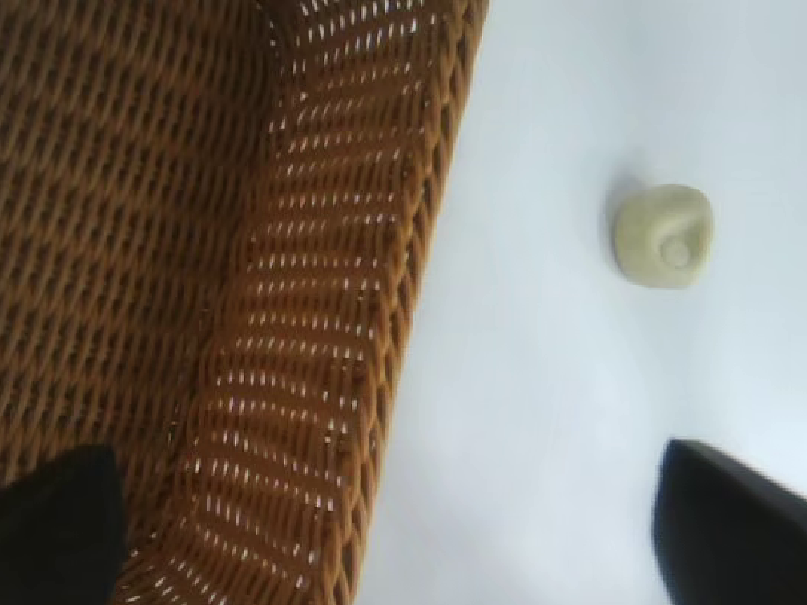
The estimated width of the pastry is 57 mm.
